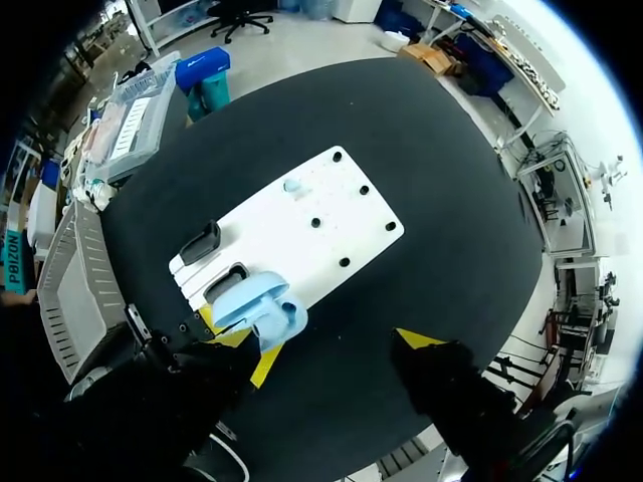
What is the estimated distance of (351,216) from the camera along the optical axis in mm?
272

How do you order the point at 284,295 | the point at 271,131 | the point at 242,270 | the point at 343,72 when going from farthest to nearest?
the point at 343,72
the point at 271,131
the point at 242,270
the point at 284,295

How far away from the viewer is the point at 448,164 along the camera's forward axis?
31.5 centimetres

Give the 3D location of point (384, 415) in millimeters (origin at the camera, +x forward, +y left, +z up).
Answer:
(264, -96, -270)

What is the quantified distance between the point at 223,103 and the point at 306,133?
109.3cm

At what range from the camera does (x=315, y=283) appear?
25.9 cm

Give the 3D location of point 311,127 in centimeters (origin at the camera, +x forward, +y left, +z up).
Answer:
(28.5, 2.2, 19.3)

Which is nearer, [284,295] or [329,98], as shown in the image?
[284,295]

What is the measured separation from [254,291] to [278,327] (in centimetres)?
2.8

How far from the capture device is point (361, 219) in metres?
0.274

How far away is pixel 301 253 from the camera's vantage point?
0.260m

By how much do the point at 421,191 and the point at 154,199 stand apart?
1.387 ft

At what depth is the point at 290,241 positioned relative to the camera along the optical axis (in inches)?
10.19

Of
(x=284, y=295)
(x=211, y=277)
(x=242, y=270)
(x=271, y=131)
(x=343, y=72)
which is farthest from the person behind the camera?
(x=343, y=72)

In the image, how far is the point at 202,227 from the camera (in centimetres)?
25.2

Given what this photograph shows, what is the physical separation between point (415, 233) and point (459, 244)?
0.094m

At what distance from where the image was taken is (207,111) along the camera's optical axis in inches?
37.54

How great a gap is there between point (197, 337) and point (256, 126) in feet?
0.989

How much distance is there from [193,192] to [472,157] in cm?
51.3

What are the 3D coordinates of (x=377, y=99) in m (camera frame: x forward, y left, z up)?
(0.309, -0.095, 0.281)

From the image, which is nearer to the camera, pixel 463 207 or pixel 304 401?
pixel 304 401

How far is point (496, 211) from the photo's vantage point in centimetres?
32.9

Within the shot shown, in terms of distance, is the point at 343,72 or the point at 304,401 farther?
the point at 343,72
